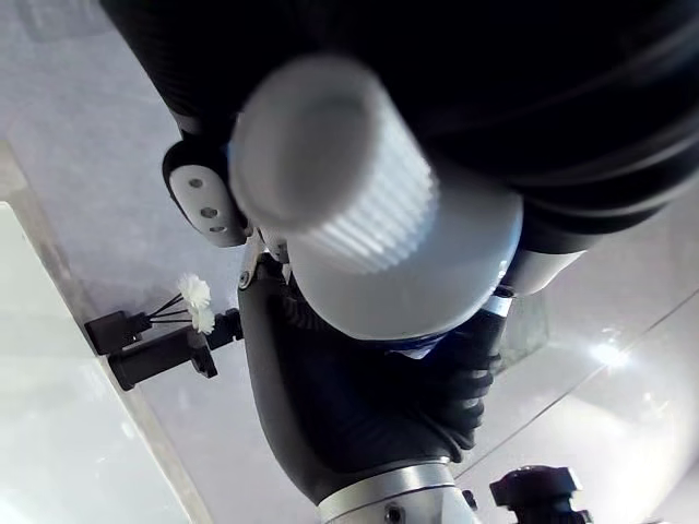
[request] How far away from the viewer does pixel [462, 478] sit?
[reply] Roughly 73cm
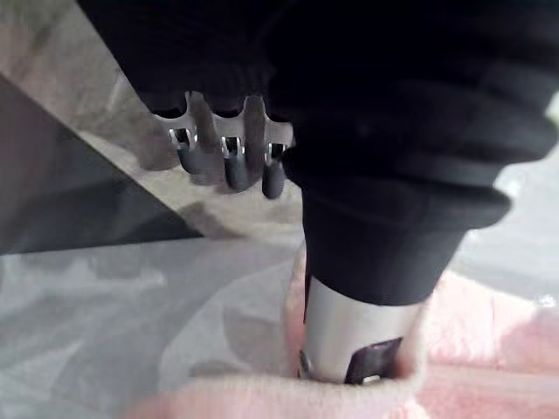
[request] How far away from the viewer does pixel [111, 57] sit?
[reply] Roughly 9cm
